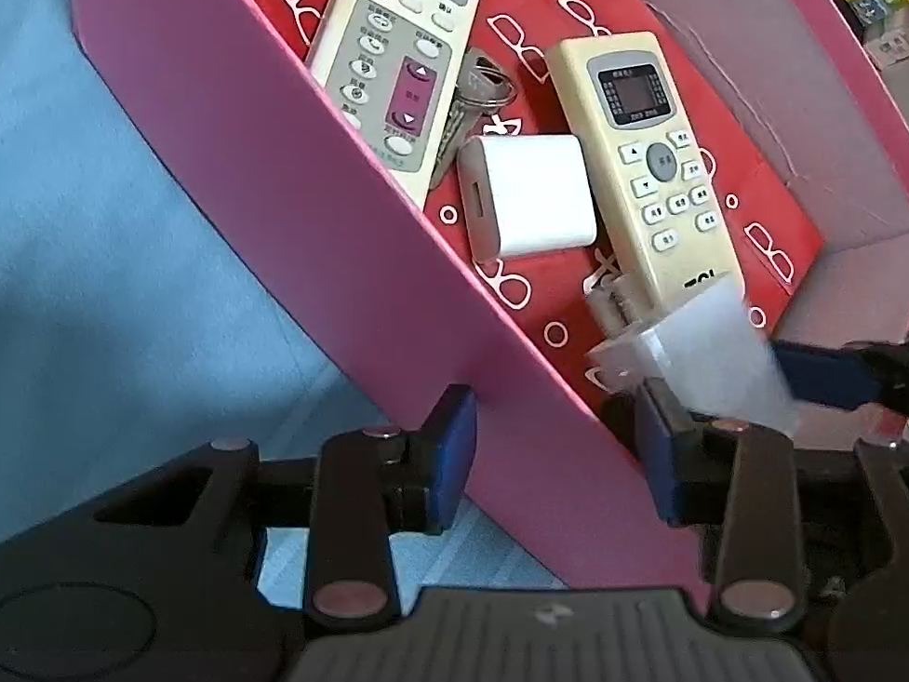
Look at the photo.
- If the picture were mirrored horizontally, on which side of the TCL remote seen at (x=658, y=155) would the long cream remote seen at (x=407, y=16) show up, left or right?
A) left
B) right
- B
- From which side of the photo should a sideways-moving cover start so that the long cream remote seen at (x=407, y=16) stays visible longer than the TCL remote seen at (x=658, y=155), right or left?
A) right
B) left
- A
